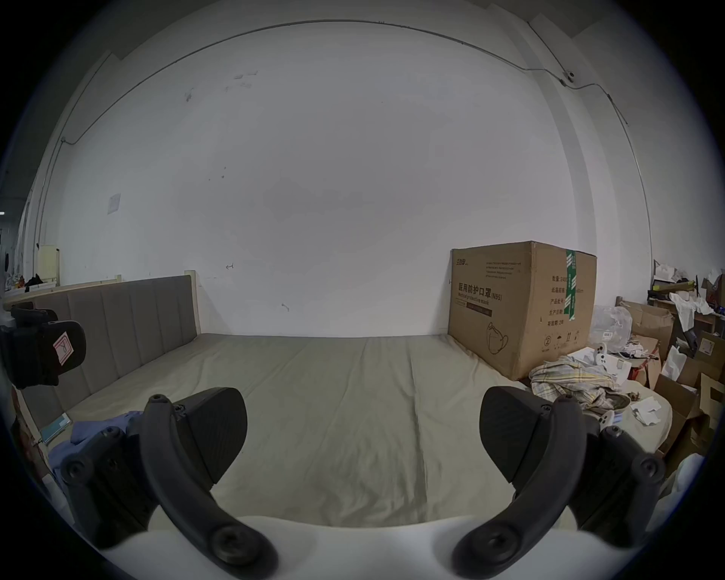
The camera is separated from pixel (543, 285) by 0.569 metres.
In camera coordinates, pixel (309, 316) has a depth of 1.123 metres.
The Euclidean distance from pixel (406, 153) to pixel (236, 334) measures 1.435 metres.
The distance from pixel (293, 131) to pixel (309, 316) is 1.076 metres.
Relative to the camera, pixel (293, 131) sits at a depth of 0.976 metres.
